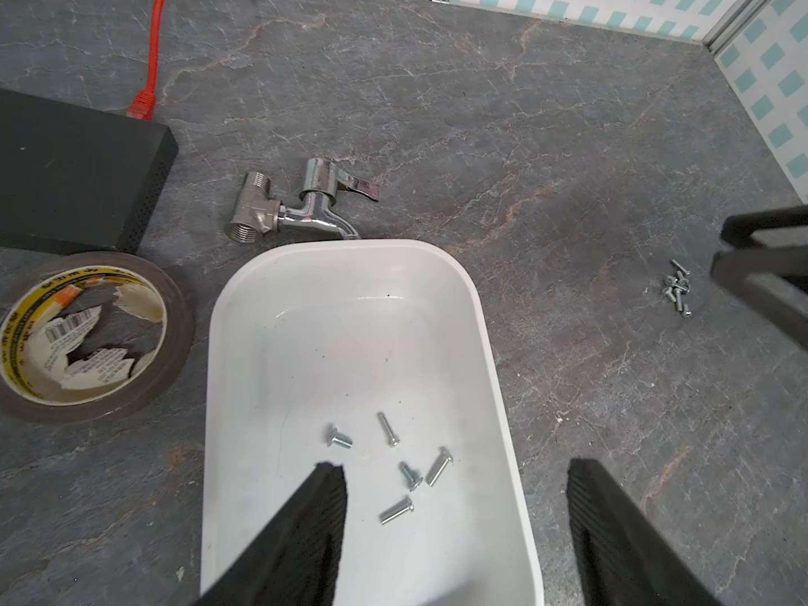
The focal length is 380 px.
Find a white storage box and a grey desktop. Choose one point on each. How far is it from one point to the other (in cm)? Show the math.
White storage box: pixel (350, 247), depth: about 25.1 cm
Grey desktop: pixel (549, 117), depth: about 47.0 cm
Difference across the image: about 24.9 cm
Depth difference = 47.0 - 25.1 = 21.9 cm
Straight-line distance = sqrt(difference across the image^2 + depth difference^2) = sqrt(24.9^2 + 21.9^2) = 33.2 cm
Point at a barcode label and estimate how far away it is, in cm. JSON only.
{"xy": [66, 327], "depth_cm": 23.2}
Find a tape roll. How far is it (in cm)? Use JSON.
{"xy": [12, 342], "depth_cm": 21.9}
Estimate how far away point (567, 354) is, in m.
0.34
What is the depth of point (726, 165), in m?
0.55
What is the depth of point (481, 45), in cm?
48.5
